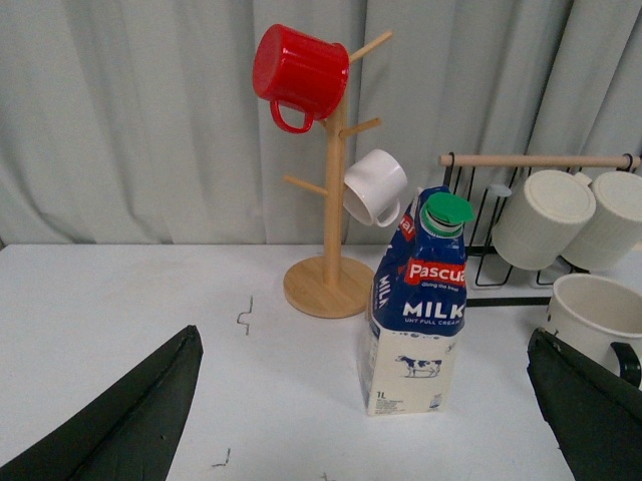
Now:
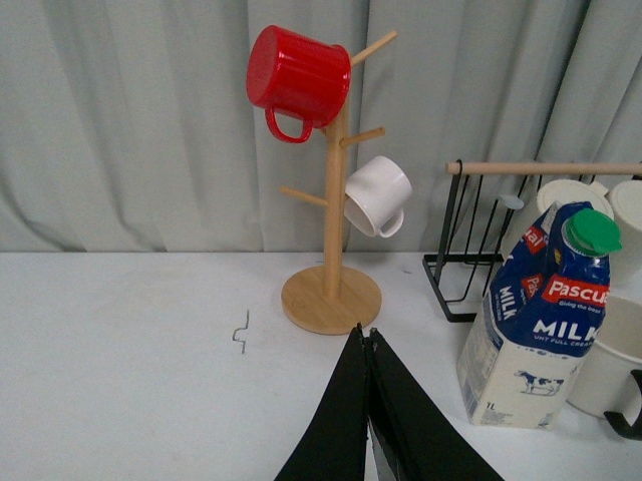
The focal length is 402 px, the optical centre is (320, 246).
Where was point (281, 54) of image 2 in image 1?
[285, 50]
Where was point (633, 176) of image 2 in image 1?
[616, 168]
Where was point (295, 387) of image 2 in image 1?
[297, 365]
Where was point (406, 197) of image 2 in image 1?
[402, 188]
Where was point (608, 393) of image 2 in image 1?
hidden
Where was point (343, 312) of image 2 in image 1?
[342, 297]
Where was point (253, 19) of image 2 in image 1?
[258, 20]
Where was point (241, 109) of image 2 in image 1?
[246, 105]
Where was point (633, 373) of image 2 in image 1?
[613, 345]
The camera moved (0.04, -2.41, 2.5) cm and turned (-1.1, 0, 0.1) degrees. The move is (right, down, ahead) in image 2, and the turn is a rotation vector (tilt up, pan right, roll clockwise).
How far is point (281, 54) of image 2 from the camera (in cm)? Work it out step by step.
In image 1: (285, 50)
Lens distortion: small
Corrected for the turn = (285, 50) rotated by (1.1, 0, -0.1) degrees = (284, 40)
Parallax in y = 40 - 54 = -14 px
Pixels from centre = 40 - 246 = -206 px
Depth = (focal length * move down - pixels from centre * move ahead) / parallax = (402 * (-2.41) - (-206) * 2.5) / (-14) = (-968.82 - (-515)) / (-14) = -453.82 / (-14) = 32.4 cm
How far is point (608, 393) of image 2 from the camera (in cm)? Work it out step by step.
In image 1: hidden, so can't triangulate
Depth by eye: about 35.4 cm
